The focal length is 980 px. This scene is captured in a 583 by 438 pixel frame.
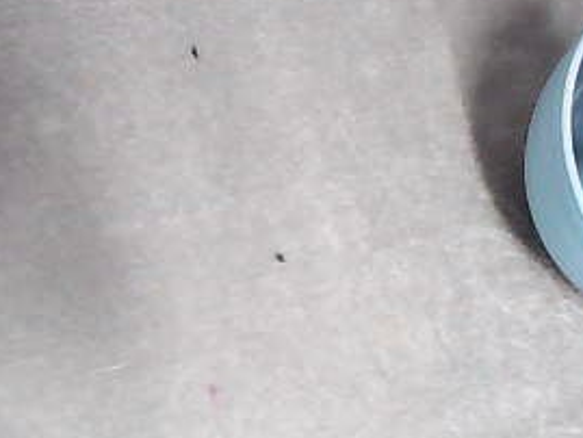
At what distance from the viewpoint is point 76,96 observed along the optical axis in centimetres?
31.2

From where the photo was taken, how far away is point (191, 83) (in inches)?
12.86

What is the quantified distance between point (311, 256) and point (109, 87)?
0.084 metres

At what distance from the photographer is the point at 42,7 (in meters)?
0.315

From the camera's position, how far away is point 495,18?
14.83 inches

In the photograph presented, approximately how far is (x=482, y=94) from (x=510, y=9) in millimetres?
38

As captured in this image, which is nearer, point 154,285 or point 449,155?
point 154,285

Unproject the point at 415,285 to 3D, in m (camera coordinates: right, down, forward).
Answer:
(0.042, 0.023, 0.336)

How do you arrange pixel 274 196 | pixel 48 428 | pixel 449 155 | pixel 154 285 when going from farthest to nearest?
1. pixel 449 155
2. pixel 274 196
3. pixel 154 285
4. pixel 48 428

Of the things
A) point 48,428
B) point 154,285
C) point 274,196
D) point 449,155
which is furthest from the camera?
point 449,155

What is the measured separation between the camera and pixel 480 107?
0.364 metres

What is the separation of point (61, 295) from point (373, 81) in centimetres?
13.3

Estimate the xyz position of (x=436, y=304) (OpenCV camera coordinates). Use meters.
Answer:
(0.050, 0.029, 0.337)

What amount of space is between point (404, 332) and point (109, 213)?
0.345 ft

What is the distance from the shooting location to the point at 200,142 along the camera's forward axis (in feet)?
1.057

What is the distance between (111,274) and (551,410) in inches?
6.32

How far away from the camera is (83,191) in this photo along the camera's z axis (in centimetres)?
30.4

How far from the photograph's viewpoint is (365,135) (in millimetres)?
344

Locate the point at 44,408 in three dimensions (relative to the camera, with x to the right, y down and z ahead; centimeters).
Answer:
(-7.2, 5.5, 28.2)

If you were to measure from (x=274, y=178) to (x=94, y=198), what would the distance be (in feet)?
0.197

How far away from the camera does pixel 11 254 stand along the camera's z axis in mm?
291

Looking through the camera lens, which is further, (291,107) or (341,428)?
(291,107)

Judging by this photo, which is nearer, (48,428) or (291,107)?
(48,428)
